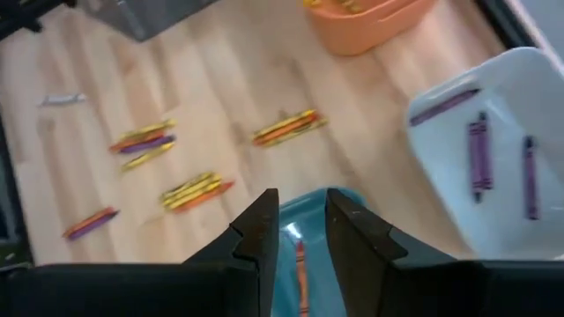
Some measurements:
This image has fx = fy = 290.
[request] How far is the orange-red crayon at pixel (220,189) from the end of the gripper fingers? Round it. Don't use digits.
[reply] Twelve inches.
[request] In this wrist-cam shot, is the purple crayon at pixel (455,100) on the left or the right side of the fingers?
[reply] Right.
[request] How far ahead of your fingertips is the white bin at pixel (517,78), counting only the way the gripper faces? Round it. Don't use digits.
[reply] Eight inches.
[request] Should the TCP slide left or right to align with the white bin at pixel (517,78)?
[reply] Right.
[request] How much reach is still needed along the approach axis to get level with the purple crayon at pixel (455,100)? Round it. Don't use digits.
[reply] Ten inches.
